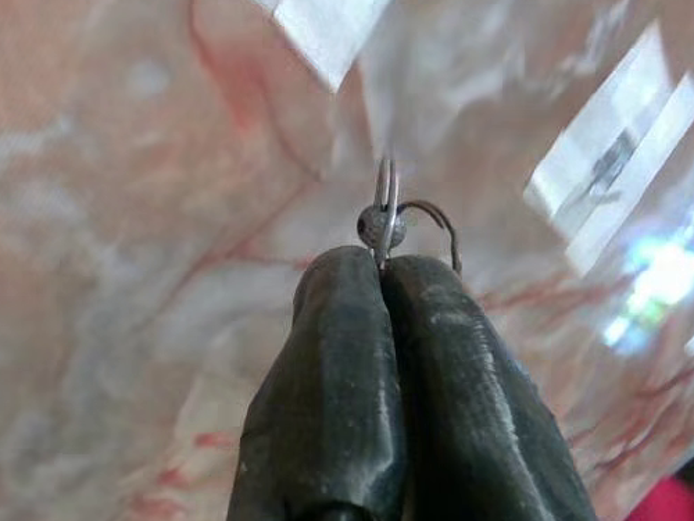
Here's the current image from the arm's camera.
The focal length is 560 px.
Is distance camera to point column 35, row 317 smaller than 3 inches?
no
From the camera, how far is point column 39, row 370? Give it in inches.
7.3
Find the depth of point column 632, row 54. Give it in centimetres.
25.7
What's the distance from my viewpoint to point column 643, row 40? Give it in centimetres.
25.6
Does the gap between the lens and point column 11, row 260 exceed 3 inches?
yes
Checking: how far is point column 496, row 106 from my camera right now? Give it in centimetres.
23.0
